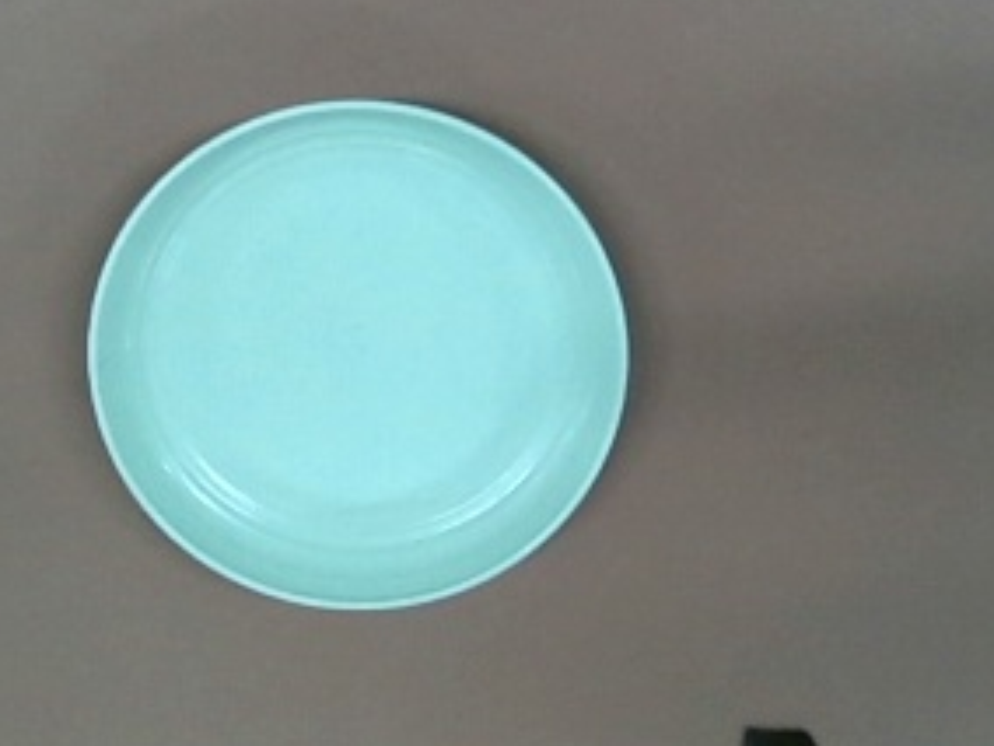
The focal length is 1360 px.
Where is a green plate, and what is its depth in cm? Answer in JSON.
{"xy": [358, 355], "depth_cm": 52.2}
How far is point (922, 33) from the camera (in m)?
0.496
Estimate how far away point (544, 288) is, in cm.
51.3
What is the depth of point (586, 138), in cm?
50.4
